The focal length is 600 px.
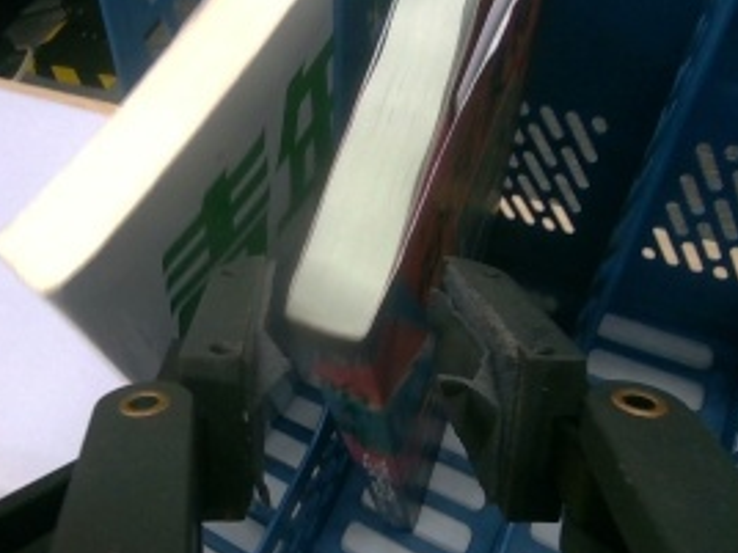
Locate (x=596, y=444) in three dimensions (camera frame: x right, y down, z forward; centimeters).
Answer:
(2.5, 1.9, 7.0)

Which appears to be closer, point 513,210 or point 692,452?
point 692,452

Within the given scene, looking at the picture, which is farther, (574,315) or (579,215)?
(574,315)

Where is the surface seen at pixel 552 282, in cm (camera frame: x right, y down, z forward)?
(10.7, 0.3, 36.8)

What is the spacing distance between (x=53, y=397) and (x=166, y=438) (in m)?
0.366

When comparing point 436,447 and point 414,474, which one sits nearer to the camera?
point 414,474

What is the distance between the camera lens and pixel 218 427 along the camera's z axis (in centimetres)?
7.3

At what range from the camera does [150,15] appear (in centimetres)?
19.5

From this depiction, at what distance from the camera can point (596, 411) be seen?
7.3 centimetres

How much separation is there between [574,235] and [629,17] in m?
0.133

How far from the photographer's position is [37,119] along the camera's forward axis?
1.658ft

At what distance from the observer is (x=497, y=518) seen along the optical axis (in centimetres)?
31.3

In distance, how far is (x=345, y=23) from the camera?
0.502 ft

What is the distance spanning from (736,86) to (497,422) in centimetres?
20.1

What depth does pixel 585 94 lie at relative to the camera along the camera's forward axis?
0.252 m

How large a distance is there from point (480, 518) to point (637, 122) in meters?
0.201

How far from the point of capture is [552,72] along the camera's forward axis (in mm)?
250
